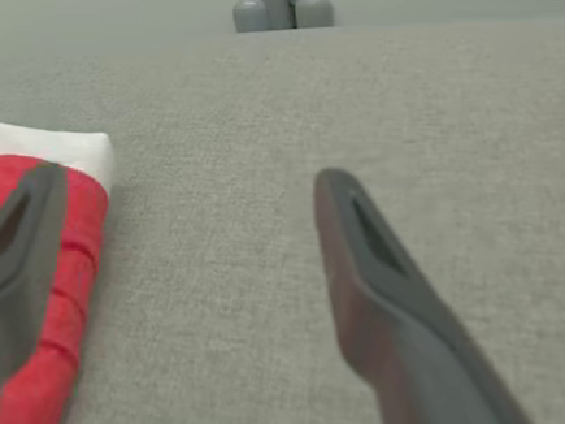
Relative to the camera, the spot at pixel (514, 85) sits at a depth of 31cm.
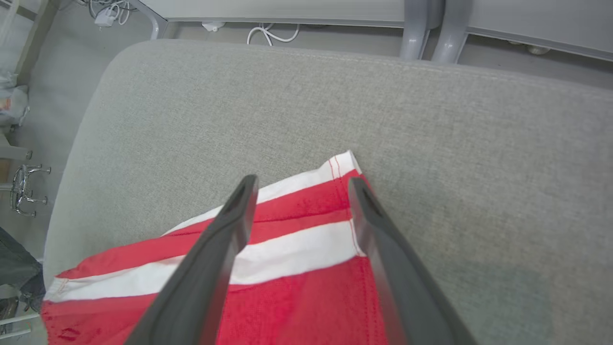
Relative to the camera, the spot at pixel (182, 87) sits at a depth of 31cm.
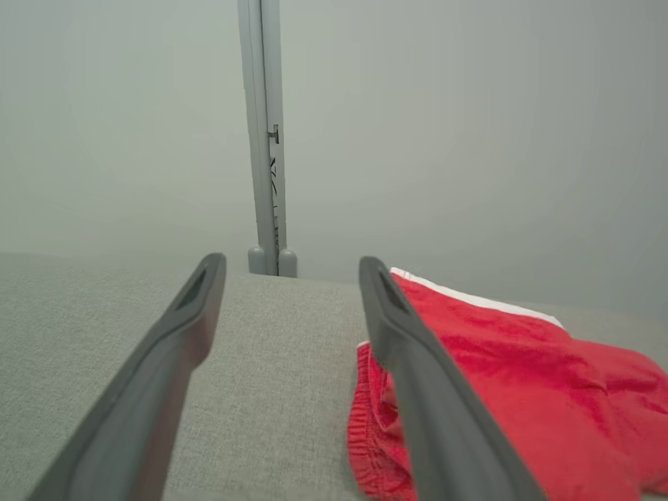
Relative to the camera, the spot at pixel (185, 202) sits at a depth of 74cm.
